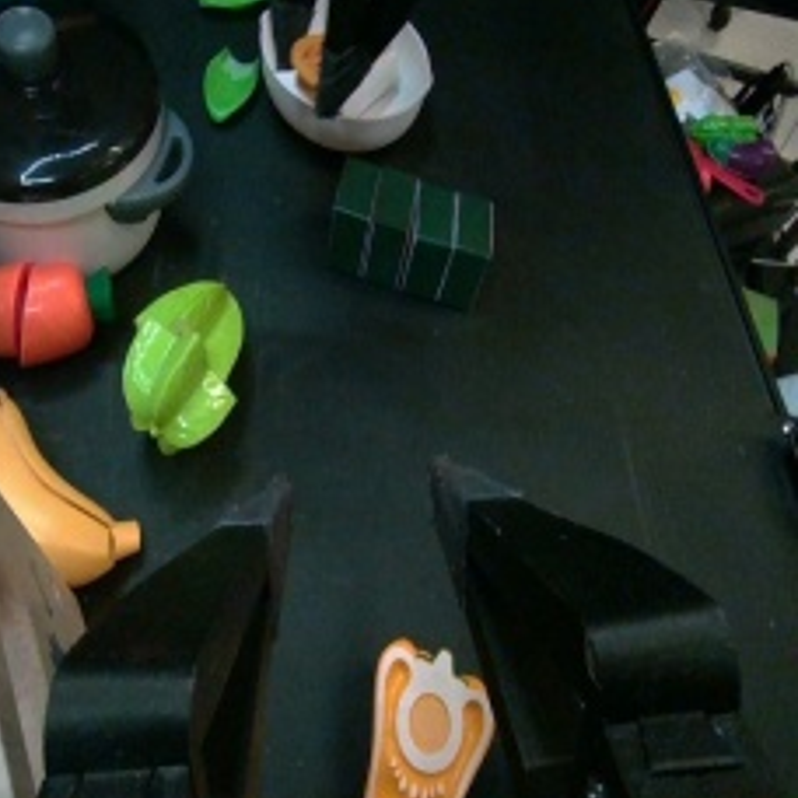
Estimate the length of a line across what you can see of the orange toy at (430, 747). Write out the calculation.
Physical span ≈ 4.3 cm
Edge pixels: (374, 742), (485, 753)
Span in the image = √((485 − 374)² + (753 − 742)²) = 112 px
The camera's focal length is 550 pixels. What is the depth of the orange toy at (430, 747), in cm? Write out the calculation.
Depth = focal length × physical span ÷ span in the image = 550 × 4.3 ÷ 112 = 21.1 cm
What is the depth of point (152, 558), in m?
0.25
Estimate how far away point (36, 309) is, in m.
0.26
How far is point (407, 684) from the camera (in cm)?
21.6
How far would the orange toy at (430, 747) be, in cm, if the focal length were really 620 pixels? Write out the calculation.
Depth = focal length × physical span ÷ span in the image = 620 × 4.3 ÷ 112 = 23.8 cm
